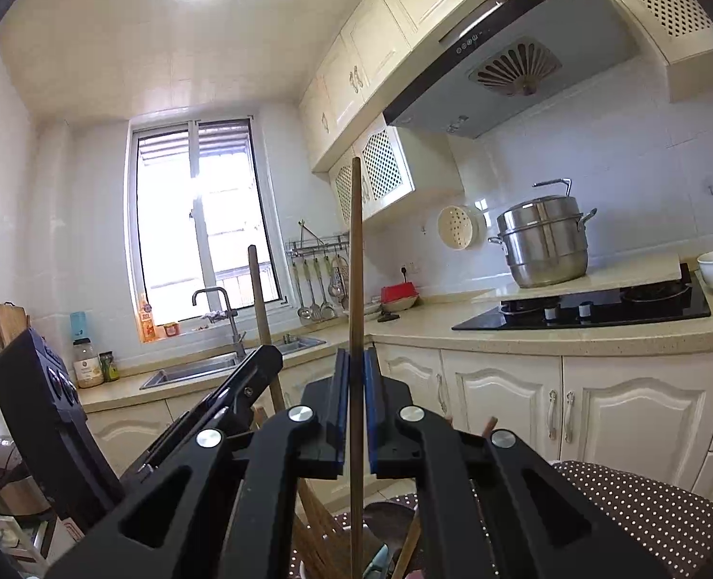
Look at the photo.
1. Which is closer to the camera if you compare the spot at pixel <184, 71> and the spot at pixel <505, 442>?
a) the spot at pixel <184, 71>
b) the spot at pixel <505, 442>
b
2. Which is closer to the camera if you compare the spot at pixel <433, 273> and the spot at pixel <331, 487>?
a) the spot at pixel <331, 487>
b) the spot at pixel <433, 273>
a
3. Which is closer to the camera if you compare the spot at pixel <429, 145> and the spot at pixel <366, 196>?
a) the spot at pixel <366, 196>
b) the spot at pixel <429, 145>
b
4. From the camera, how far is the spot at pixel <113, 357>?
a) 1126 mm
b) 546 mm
a
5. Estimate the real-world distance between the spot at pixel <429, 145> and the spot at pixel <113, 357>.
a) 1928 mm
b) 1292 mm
a
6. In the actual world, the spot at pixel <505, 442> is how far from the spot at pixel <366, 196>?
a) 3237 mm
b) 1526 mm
b
